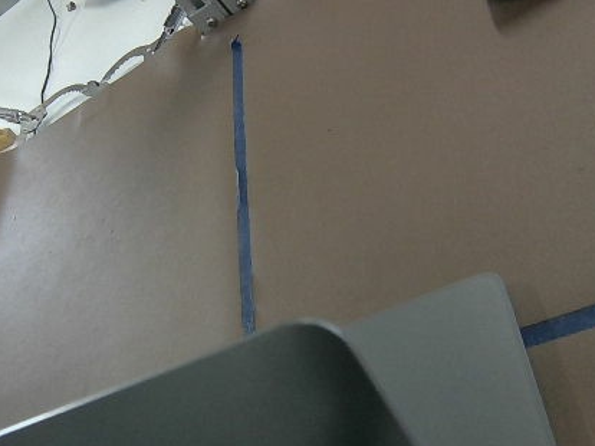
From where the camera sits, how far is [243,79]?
1.776ft

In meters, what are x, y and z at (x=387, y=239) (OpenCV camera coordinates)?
(0.050, 0.009, 0.376)

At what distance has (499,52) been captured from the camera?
1.318 feet

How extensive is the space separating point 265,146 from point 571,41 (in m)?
0.21

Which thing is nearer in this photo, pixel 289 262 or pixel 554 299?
pixel 554 299

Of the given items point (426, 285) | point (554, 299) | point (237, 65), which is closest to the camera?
point (554, 299)

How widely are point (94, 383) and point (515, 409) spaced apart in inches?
11.47

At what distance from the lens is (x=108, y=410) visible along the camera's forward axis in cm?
11.5

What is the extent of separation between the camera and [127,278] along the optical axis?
49.5cm

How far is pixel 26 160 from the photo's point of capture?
0.70 meters

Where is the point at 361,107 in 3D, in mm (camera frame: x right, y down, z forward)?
(42, -77, 445)

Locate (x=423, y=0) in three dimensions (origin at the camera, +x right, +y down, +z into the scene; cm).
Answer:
(8.6, -15.3, 46.5)

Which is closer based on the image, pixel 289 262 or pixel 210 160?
pixel 289 262

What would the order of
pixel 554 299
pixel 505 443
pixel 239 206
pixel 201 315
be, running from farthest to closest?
1. pixel 239 206
2. pixel 201 315
3. pixel 554 299
4. pixel 505 443

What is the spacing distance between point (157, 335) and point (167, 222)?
9.7 cm

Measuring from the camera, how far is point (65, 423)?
118mm

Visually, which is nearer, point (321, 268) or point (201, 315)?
point (321, 268)

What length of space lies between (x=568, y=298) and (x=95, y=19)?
3.117 feet

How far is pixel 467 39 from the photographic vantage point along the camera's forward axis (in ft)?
1.38

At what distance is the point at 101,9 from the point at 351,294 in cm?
87.0

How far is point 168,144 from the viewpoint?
0.56m

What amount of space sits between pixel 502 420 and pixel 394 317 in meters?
0.08

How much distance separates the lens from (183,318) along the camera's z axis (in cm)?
43.8
